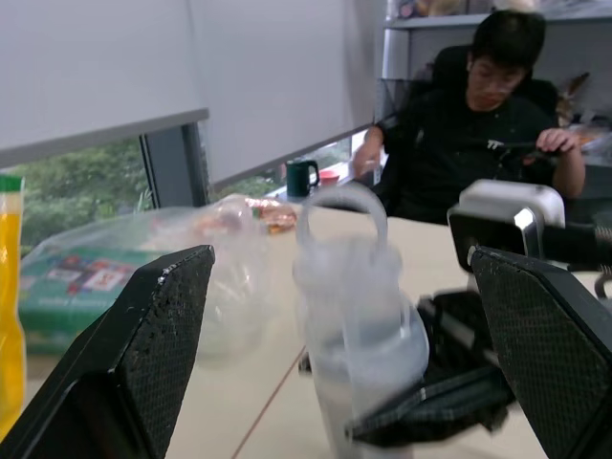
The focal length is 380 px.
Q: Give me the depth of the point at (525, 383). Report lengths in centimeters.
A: 7.8
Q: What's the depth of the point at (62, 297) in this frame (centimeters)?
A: 39.3
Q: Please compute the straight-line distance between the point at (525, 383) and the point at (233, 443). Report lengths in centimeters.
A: 30.9
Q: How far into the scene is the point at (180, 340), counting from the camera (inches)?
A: 3.1
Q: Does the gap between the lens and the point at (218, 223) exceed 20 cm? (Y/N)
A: Y
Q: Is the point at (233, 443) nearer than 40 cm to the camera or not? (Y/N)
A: Y
